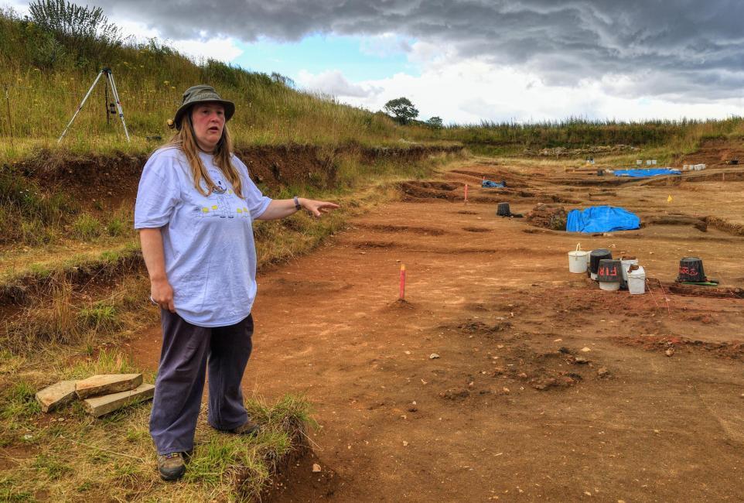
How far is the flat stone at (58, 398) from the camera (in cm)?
352.9
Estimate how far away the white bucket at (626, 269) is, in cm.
713.7
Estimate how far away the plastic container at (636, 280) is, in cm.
682.0
